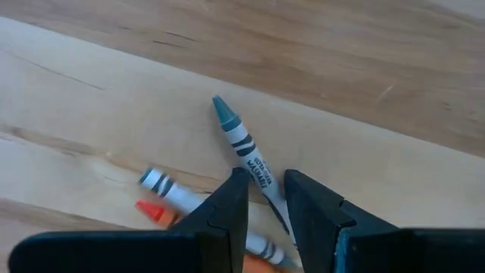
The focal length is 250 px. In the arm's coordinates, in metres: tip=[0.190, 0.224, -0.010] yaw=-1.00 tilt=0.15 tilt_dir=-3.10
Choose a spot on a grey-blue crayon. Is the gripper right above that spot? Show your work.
Grey-blue crayon: pixel (241, 144)
Where the gripper would land: (271, 177)
Offset right in the image ≈ -0.012 m
Offset up in the image ≈ 0.020 m
Image right, in the arm's axes = (cos(yaw), sin(yaw)) = (cos(-1.00), sin(-1.00)) = (0.540, -0.841)
Image up, in the arm's axes = (-sin(yaw), cos(yaw)) = (0.841, 0.540)
Move = offset right × image right + offset up × image up = -0.012 × (0.540, -0.841) + 0.020 × (0.841, 0.540) = (0.010, 0.021) m
New position = tip + move = (0.190, 0.224) + (0.010, 0.021) = (0.200, 0.245) m
Length of the move = √(0.010² + 0.021²) = 0.023 m
Lined up (within 0.02 m)? 0.023 ≥ 0.02, so no
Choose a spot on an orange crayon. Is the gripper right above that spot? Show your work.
Orange crayon: pixel (151, 209)
Where the gripper would land: (271, 177)
Offset right in the image ≈ -0.057 m
Offset up in the image ≈ -0.020 m
Image right, in the arm's axes = (cos(yaw), sin(yaw)) = (cos(-1.00), sin(-1.00)) = (0.540, -0.841)
Image up, in the arm's axes = (-sin(yaw), cos(yaw)) = (0.841, 0.540)
Move = offset right × image right + offset up × image up = -0.057 × (0.540, -0.841) + (-0.020) × (0.841, 0.540) = (-0.048, 0.037) m
New position = tip + move = (0.190, 0.224) + (-0.048, 0.037) = (0.142, 0.261) m
Length of the move = √((-0.048)² + 0.037²) = 0.061 m
Lined up (within 0.02 m)? 0.061 ≥ 0.02, so no
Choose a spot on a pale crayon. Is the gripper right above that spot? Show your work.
Pale crayon: pixel (161, 182)
Where the gripper would land: (271, 177)
Offset right in the image ≈ -0.049 m
Offset up in the image ≈ -0.003 m
Image right, in the arm's axes = (cos(yaw), sin(yaw)) = (cos(-1.00), sin(-1.00)) = (0.540, -0.841)
Image up, in the arm's axes = (-sin(yaw), cos(yaw)) = (0.841, 0.540)
Move = offset right × image right + offset up × image up = -0.049 × (0.540, -0.841) + (-0.003) × (0.841, 0.540) = (-0.029, 0.040) m
New position = tip + move = (0.190, 0.224) + (-0.029, 0.040) = (0.161, 0.264) m
Length of the move = √((-0.029)² + 0.040²) = 0.049 m
Lined up (within 0.02 m)? 0.049 ≥ 0.02, so no
